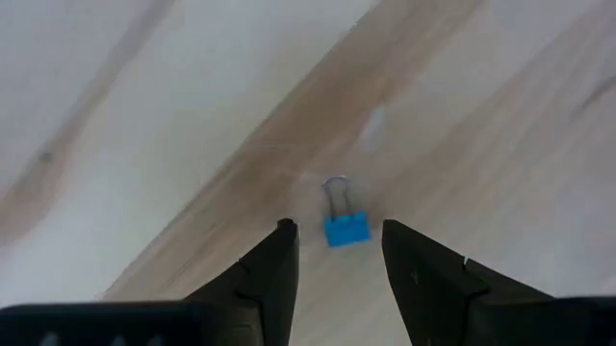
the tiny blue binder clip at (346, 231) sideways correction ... right by 0.1 in
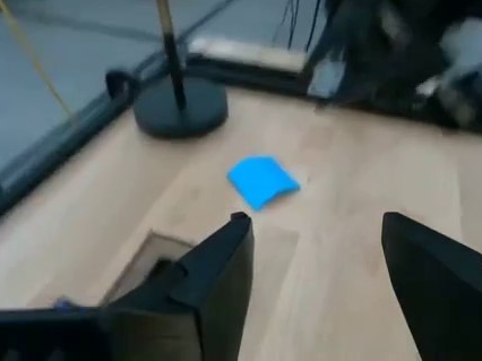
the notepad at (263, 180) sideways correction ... left by 1.5 in
